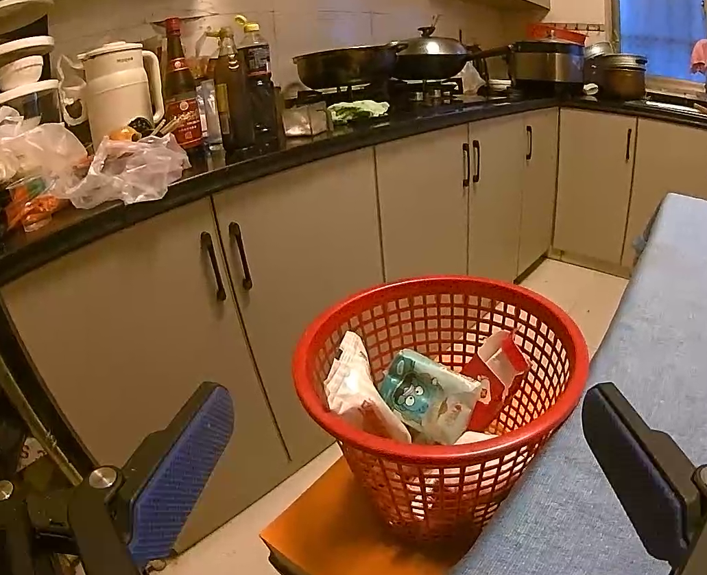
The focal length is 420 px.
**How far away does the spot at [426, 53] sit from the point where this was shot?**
Its depth is about 122.6 cm.

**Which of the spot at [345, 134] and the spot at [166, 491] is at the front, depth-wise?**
That's the spot at [166, 491].

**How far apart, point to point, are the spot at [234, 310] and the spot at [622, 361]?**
Somewhere around 66.0 cm.

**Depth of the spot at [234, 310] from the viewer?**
Roughly 76.5 cm.

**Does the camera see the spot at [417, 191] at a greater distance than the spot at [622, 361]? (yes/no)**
yes

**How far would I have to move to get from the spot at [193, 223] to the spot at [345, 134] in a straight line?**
About 35.9 cm.

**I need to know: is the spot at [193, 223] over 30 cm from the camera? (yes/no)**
yes

